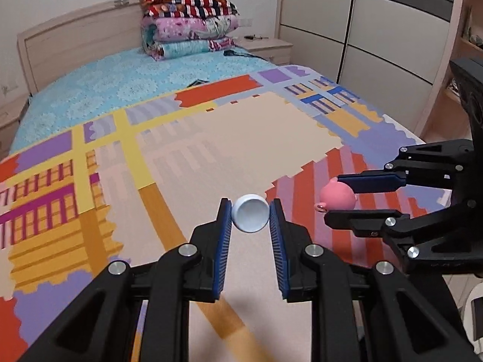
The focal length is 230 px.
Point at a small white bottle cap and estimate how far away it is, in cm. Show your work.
Position in the image: (250, 212)
Endpoints: (250, 193), (250, 233)
Span in the image = 233 - 193 = 40 px
True span ≈ 2.3 cm
Depth = focal length · true span / span in the image = 230 · 2.3 / 40 = 13.2 cm
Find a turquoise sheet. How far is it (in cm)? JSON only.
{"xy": [129, 76], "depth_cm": 118.8}
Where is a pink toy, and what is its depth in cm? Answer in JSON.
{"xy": [338, 198], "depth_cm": 15.8}
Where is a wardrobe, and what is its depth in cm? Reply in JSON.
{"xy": [364, 3], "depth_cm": 140.9}
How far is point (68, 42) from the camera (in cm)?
121.0
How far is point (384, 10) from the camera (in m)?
1.299
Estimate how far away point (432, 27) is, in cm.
105.4
